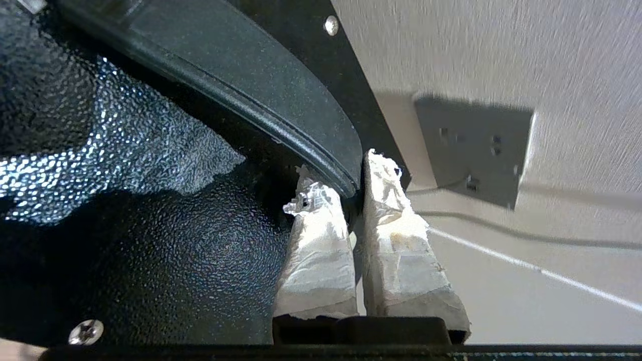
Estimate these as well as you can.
Q: What's the camera depth reading for the surface at (227, 169)? (Unit: cm) Reply in plain English.
A: It's about 11.5 centimeters away.
Q: Give the depth of the surface at (222, 268) relative to the camera. (Unit: cm) Reply in plain English.
A: Looks like 12.0 centimeters.
Q: I'd like the distance from the camera to the surface at (149, 185). (Unit: cm) Reply in plain English.
A: It's about 9.6 centimeters away.
Q: Tell me how far into the scene the surface at (416, 111) sits, measured from the camera. (Unit: cm) Reply in plain English.
A: Around 24.7 centimeters.
Q: Tell me how far into the scene the surface at (165, 239) sits, measured from the camera. (Unit: cm) Reply in plain English.
A: Its depth is about 10.3 centimeters.
